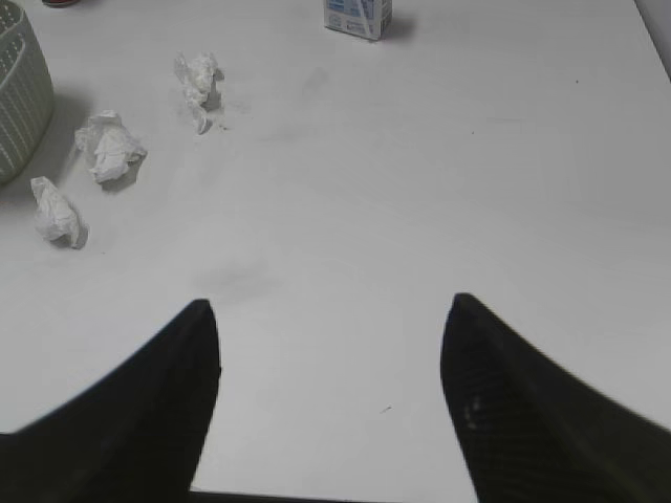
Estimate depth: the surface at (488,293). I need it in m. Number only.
0.356
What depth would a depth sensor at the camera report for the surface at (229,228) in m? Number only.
0.402
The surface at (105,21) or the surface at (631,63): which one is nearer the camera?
surface at (631,63)
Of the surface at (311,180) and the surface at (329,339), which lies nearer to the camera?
surface at (329,339)
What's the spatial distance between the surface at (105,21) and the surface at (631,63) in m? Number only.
0.546
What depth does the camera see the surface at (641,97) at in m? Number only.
0.456
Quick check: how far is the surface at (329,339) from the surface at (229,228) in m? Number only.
0.123
